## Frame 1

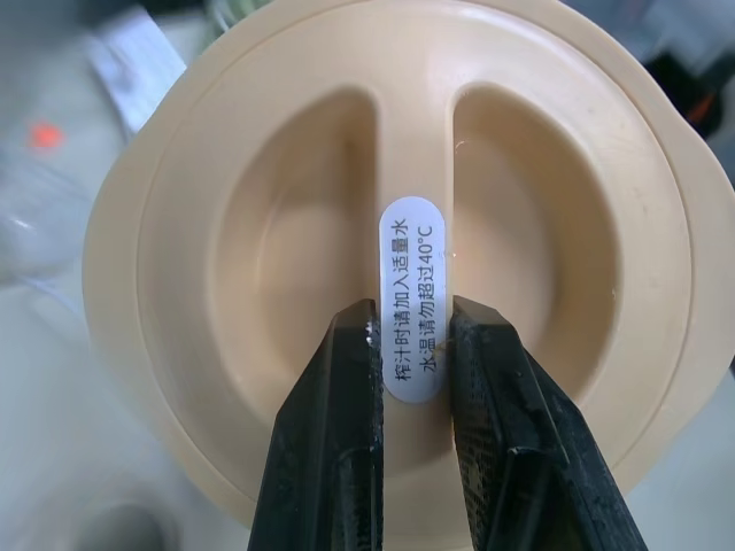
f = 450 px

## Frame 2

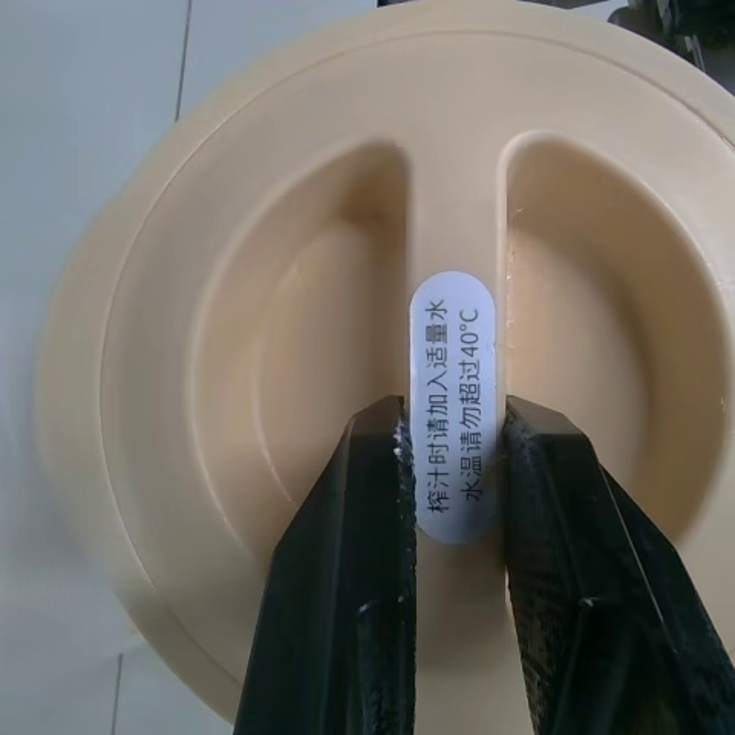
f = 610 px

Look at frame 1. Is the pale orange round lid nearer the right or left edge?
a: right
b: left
a
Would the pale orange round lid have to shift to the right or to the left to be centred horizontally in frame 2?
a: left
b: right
a
